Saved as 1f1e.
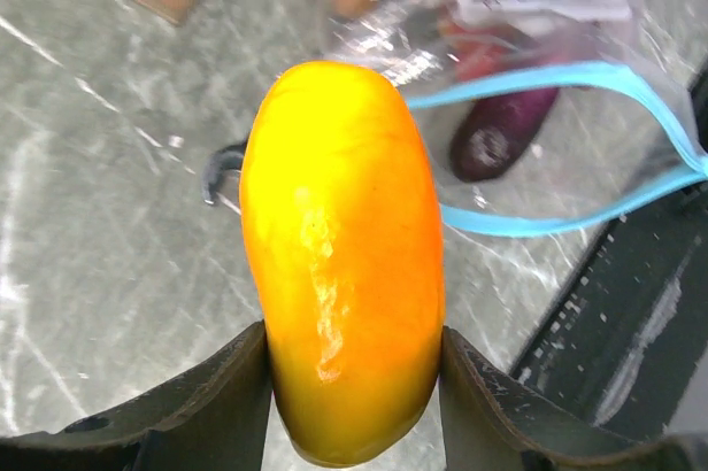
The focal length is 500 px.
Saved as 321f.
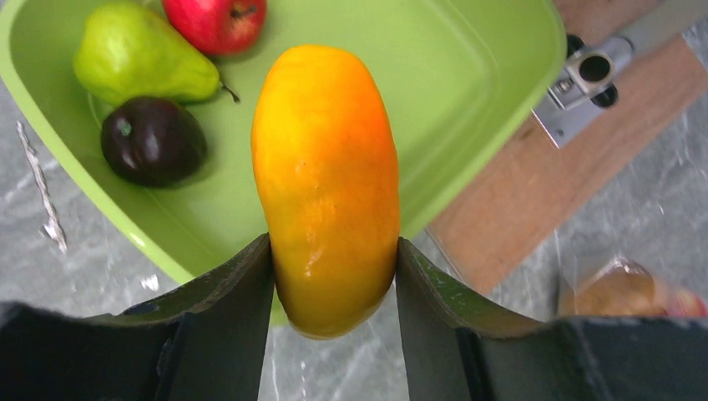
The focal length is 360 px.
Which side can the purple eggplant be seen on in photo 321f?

Left.

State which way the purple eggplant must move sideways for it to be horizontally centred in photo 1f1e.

Left.

